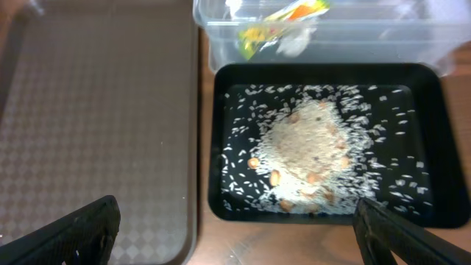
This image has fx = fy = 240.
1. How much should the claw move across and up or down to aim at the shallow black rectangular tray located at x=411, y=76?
8.7 inches to the right / 0.4 inches up.
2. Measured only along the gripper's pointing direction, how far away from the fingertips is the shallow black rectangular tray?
About 9.0 inches.
